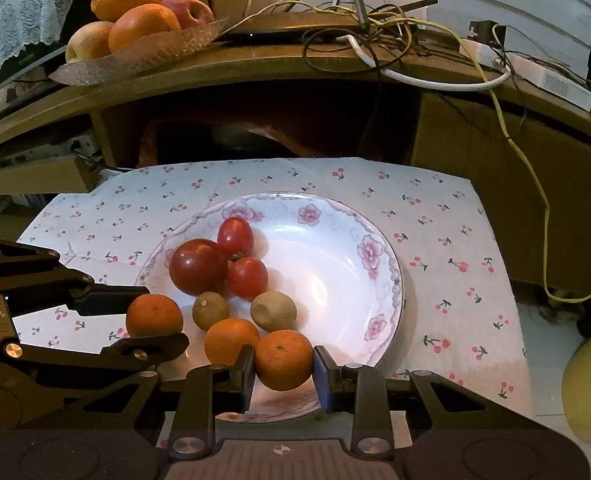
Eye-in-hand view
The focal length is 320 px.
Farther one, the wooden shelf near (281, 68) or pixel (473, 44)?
Pixel (473, 44)
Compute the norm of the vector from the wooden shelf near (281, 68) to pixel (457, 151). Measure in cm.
20.3 cm
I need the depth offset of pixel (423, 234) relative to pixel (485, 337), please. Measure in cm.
7.4 cm
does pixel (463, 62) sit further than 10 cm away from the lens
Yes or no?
Yes
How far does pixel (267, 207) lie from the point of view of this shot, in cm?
25.9 cm
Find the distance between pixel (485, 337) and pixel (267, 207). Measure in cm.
19.6 cm
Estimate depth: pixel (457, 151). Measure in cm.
30.5 cm
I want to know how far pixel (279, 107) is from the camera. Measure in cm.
38.9 cm
